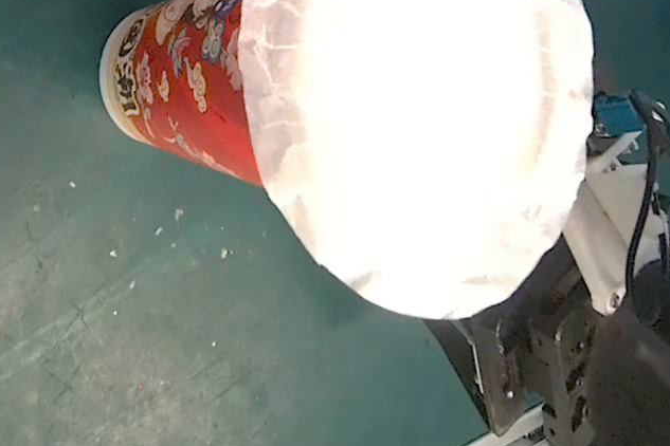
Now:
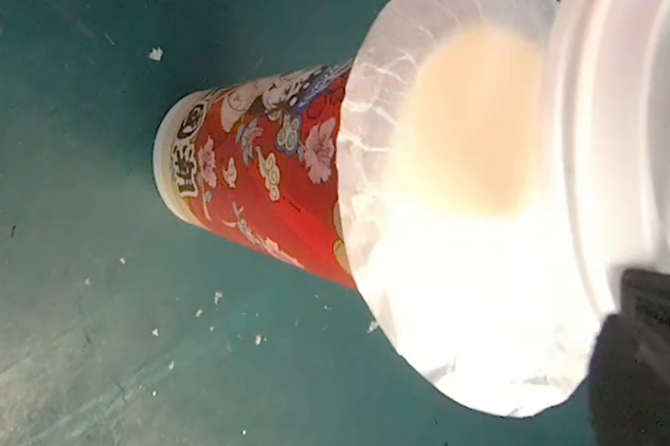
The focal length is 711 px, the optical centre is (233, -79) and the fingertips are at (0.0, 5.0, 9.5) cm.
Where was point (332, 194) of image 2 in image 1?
[243, 100]
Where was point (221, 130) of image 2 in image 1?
[155, 43]
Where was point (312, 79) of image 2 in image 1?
out of view
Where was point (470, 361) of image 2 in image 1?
[397, 266]
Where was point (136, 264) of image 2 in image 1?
[87, 187]
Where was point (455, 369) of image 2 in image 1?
[379, 275]
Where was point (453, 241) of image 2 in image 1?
[381, 137]
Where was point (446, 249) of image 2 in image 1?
[373, 147]
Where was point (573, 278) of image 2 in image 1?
[516, 161]
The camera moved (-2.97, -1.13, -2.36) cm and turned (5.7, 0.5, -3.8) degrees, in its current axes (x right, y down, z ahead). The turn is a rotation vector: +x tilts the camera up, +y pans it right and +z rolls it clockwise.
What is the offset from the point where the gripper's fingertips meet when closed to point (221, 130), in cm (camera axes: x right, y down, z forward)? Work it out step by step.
Same point in image 1: (155, 43)
Lens distortion: small
Without the rotation = (155, 43) rotated by (-5.7, -0.5, 3.8) degrees = (136, 112)
Parallax in x = 136 - 221 = -85 px
Pixels from centre = 136 - 233 = -97 px
Depth = (focal length · move right - pixels from centre · move ahead) / parallax = (711 · (-2.97) - (-97) · (-2.36)) / (-85) = (-2111.67 - 228.92) / (-85) = -2340.59 / (-85) = 27.5 cm
Right of the camera ≈ -0.4 cm
Down from the camera ≈ 7.5 cm
From the fingertips = (right, down, depth) - fingertips = (-0.4, 7.5, 27.5) - (0.0, 5.0, 9.5) = (-0.4, 2.5, 18.0) cm
Would closing now pinch that exact spot? no
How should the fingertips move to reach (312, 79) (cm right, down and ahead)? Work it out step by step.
Same point in image 1: out of view, so can't triangulate
Depth ≈ 25.5 cm
Right of the camera ≈ 2.9 cm
Down from the camera ≈ 5.3 cm
From the fingertips = (right, down, depth) - fingertips = (2.9, 5.3, 25.5) - (0.0, 5.0, 9.5) = (2.9, 0.3, 16.0) cm
Would closing now pinch that exact spot? no
